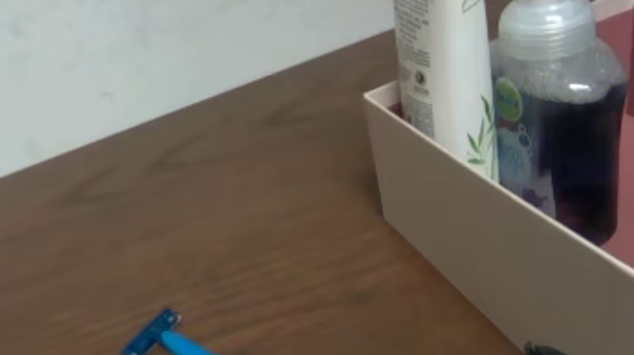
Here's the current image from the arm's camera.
I need to know which of the point at [65, 332] and the point at [306, 196] is farther from the camera. The point at [306, 196].
The point at [127, 183] and the point at [365, 191]: which of them is farther from the lens? The point at [127, 183].
Find the distance between the point at [65, 332] and the point at [365, 191]. Use centimetres. 22.5 centimetres.
For this image, determine the depth of the point at [112, 35]. Use centimetres. 55.4 centimetres.
Which of the point at [235, 290] or the point at [77, 227] is the shorter distance from the camera? The point at [235, 290].
